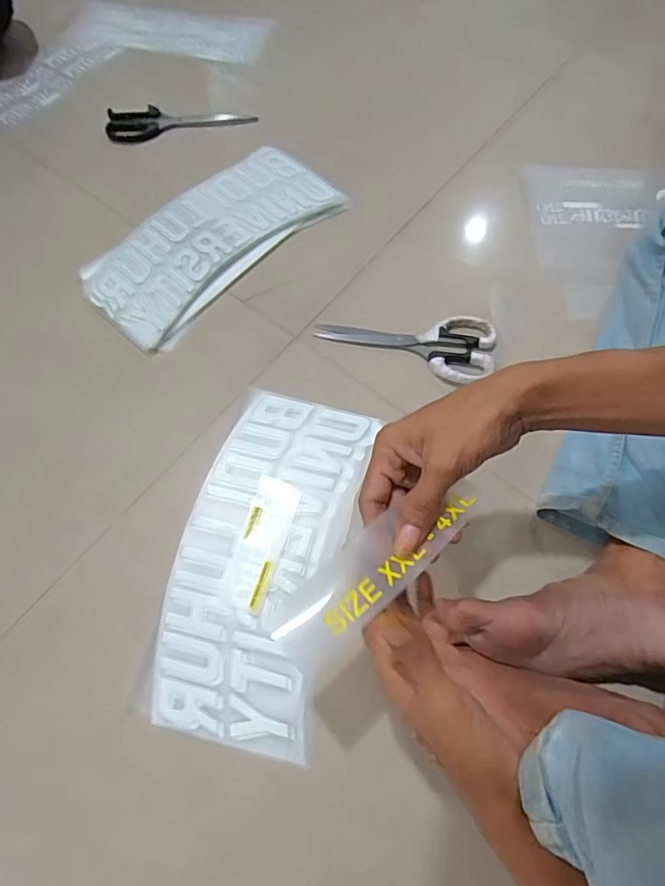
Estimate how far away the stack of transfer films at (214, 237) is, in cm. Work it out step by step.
Opposite edges: (110, 321), (306, 167)
Real span across the line of sight ≈ 29.8 cm
Span in the image = √((306 − 110)² + (321 − 167)²) = 249 px
Focal length ≈ 510 px
Distance from the camera = focal length × real span ÷ span in the image = 510 × 29.8 ÷ 249 = 61.0 cm
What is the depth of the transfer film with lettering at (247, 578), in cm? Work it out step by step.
Opposite edges: (297, 400), (218, 742)
Real span across the line of sight ≈ 32.6 cm
Span in the image = √((297 − 218)² + (742 − 400)²) = 351 px
Distance from the camera = focal length × real span ÷ span in the image = 510 × 32.6 ÷ 351 = 47.4 cm
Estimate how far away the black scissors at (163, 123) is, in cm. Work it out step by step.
Opposite edges: (105, 132), (258, 117)
Real span across the line of sight ≈ 20.7 cm
Span in the image = √((258 − 105)² + (132 − 117)²) = 154 px
Distance from the camera = focal length × real span ÷ span in the image = 510 × 20.7 ÷ 154 = 68.6 cm
